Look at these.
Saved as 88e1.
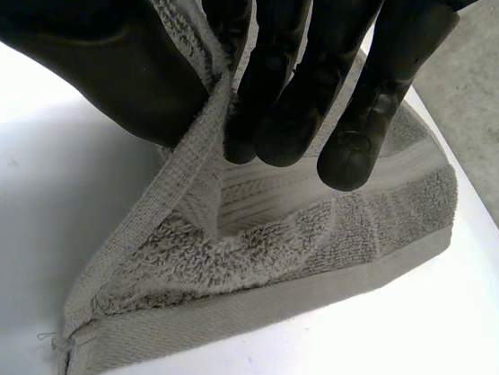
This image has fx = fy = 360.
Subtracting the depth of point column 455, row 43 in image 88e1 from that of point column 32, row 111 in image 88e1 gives -47.3 cm.
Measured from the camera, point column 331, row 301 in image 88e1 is 20.4 cm away.
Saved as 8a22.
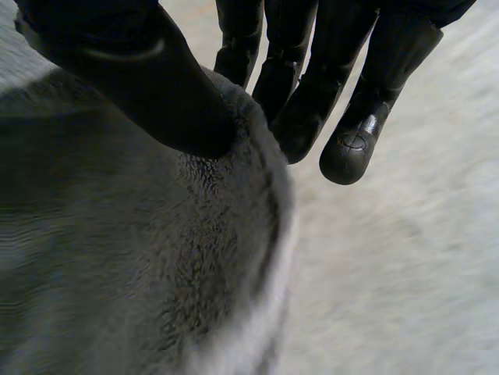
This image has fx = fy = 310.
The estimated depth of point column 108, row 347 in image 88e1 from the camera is 11.7 cm.
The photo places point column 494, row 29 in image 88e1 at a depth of 57.7 cm.
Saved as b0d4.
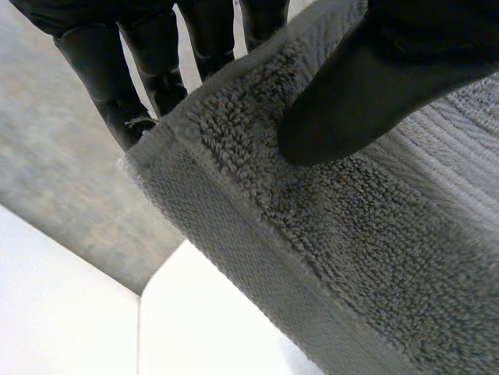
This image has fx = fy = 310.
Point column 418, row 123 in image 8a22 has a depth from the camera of 58.1 cm.
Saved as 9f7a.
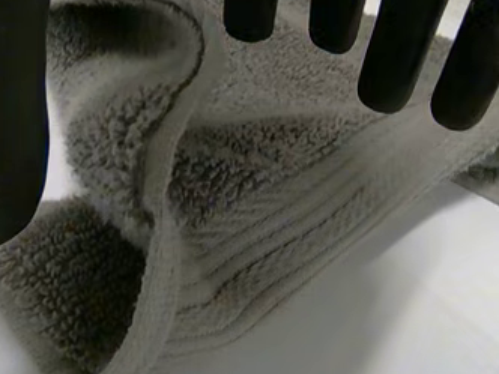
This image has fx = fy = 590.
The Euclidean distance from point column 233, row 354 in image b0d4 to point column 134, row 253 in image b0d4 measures 39.0 cm.
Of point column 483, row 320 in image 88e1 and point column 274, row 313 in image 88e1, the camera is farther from point column 483, row 320 in image 88e1.
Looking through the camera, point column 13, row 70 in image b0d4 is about 51.7 cm away.
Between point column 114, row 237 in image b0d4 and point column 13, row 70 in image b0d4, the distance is 34.3 cm.
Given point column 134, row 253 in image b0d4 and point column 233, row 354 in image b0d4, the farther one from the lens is point column 134, row 253 in image b0d4.
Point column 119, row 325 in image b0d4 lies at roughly 51.1 cm from the camera.
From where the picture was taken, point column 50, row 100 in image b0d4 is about 54.2 cm away.
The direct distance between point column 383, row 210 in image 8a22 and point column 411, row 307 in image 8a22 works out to 16.4 cm.
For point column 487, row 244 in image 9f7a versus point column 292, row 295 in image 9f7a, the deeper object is point column 487, row 244 in image 9f7a.
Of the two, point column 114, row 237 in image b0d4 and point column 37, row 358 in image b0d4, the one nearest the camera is point column 37, row 358 in image b0d4.
